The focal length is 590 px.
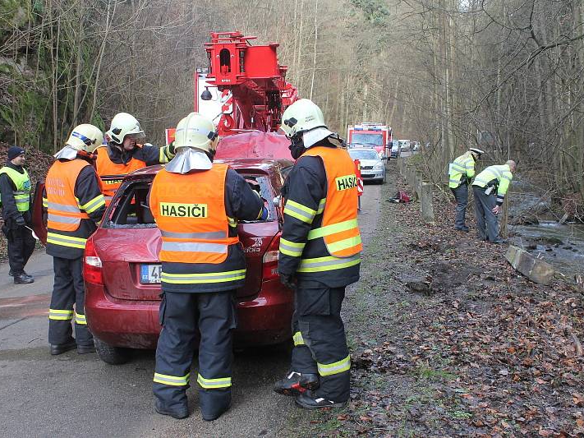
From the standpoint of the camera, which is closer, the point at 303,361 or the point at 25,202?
the point at 303,361

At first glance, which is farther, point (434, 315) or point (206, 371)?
point (434, 315)

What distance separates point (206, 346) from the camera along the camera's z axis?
3.93m

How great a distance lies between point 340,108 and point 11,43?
4629cm

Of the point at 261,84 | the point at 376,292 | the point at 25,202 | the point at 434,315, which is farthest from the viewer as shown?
the point at 261,84

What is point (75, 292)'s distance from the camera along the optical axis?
5.28m

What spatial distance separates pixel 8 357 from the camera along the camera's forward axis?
5.21 meters

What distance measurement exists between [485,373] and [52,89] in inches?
644

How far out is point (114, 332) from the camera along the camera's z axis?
4.37 m

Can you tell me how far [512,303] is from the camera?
6.47 metres

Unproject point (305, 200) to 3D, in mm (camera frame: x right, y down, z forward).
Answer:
(90, -116, 3804)

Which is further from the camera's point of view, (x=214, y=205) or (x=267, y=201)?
(x=267, y=201)

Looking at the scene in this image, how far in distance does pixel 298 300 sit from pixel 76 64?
16.2 metres

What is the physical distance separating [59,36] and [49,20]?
102cm

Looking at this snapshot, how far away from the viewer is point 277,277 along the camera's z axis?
434 cm

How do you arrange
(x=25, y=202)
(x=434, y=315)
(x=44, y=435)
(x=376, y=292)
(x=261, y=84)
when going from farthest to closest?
(x=261, y=84), (x=25, y=202), (x=376, y=292), (x=434, y=315), (x=44, y=435)

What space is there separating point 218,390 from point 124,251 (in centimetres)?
126

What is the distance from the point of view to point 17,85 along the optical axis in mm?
15605

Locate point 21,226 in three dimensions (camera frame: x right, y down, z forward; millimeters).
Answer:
(-3856, 106, 8465)

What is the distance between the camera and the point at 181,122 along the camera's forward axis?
406cm

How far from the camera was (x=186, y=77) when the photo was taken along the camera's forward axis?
86.0ft

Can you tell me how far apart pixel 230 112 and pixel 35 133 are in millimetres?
7852

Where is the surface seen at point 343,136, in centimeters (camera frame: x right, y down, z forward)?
(539, -864, 6145)
